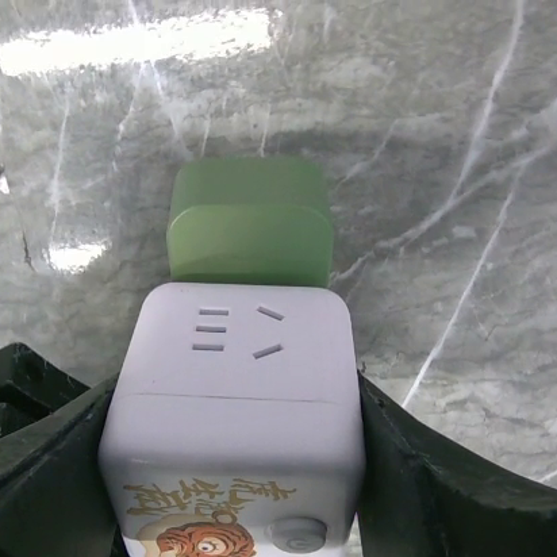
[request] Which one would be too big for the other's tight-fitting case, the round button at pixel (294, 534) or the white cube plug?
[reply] the white cube plug
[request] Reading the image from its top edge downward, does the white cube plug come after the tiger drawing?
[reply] no
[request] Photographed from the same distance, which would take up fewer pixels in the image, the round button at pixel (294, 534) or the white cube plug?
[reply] the round button
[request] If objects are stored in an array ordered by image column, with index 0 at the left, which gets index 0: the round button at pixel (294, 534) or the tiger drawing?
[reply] the tiger drawing
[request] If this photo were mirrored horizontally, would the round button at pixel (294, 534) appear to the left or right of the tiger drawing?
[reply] left
